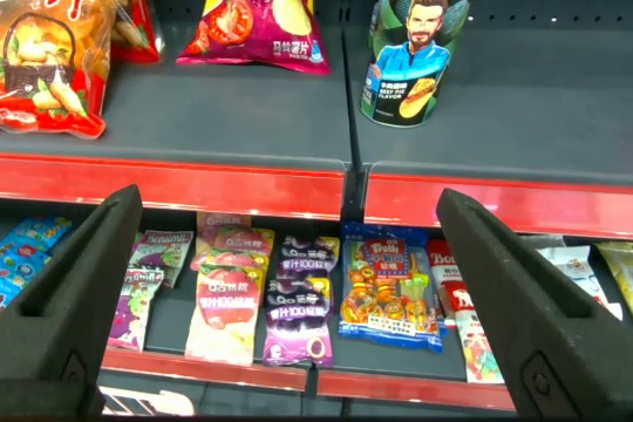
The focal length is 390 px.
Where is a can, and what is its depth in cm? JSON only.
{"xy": [416, 25], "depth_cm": 28.2}
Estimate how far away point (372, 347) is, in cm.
63.0
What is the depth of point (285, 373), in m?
0.617
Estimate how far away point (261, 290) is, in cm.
68.7
